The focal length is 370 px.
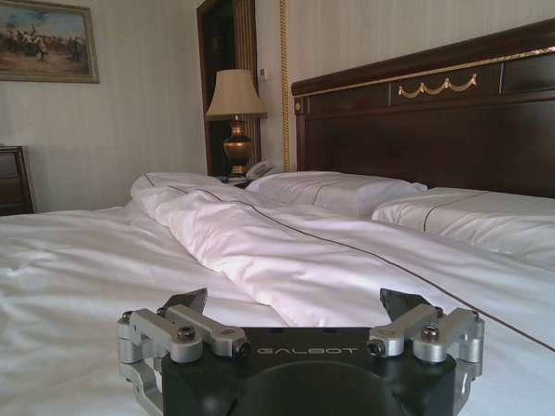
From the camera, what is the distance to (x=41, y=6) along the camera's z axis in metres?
2.859

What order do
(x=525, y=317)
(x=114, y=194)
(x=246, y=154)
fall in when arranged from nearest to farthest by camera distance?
1. (x=525, y=317)
2. (x=246, y=154)
3. (x=114, y=194)

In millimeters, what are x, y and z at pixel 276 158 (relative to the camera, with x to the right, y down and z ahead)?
(-9, -345, 2561)

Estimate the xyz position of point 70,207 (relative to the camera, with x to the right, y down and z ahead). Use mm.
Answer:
(-1816, -8, 3175)

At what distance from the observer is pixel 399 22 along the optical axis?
5.112 ft

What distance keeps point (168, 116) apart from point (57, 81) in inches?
36.82

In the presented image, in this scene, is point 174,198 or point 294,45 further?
point 294,45

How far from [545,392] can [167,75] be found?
143.61 inches

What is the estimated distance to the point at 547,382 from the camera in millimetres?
337

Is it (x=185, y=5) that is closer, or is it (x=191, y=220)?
(x=191, y=220)

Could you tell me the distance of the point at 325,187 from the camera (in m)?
1.511

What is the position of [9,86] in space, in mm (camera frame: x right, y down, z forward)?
(-2096, -957, 2837)

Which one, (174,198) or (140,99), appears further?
(140,99)

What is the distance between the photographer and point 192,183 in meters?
1.428

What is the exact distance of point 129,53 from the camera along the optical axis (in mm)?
3241

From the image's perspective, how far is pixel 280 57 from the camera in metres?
2.353

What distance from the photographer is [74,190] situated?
3.173 metres

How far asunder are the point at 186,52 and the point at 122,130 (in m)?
0.974

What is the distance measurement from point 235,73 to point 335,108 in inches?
33.24

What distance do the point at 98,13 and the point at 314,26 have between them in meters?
2.101

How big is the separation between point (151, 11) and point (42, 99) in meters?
1.223

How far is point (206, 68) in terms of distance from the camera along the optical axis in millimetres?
3467

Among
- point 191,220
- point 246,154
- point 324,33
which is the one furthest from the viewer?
point 246,154
